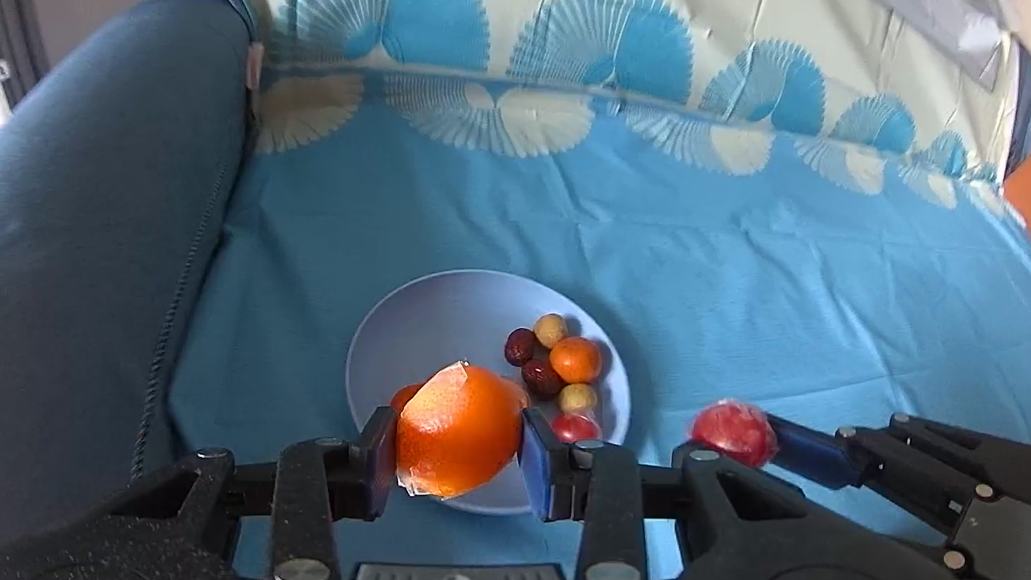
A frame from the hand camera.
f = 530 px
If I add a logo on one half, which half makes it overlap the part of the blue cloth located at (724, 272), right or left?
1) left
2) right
2)

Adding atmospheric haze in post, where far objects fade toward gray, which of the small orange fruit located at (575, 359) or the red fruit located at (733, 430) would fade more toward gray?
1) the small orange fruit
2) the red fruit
1)

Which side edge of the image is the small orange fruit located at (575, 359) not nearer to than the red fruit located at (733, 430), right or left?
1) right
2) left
1)

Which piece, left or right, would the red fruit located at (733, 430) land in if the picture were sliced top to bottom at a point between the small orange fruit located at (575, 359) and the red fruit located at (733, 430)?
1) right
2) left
1)

